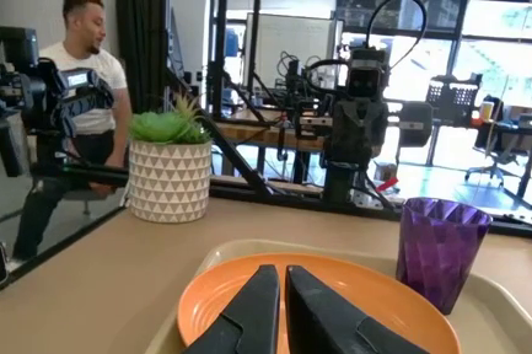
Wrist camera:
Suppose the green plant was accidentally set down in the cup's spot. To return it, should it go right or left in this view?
left
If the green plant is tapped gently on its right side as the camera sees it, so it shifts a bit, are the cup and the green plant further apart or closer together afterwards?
further apart
